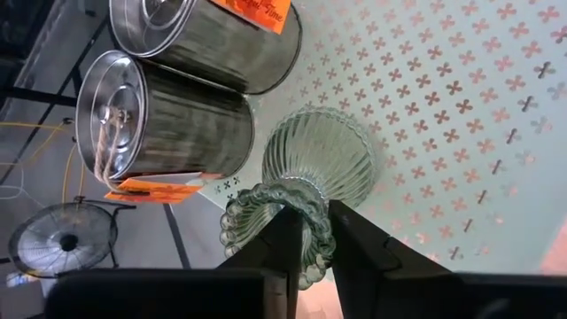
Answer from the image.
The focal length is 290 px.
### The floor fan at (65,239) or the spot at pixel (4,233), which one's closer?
the floor fan at (65,239)

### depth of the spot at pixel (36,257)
1764 mm

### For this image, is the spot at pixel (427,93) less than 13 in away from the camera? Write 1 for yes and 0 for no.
1

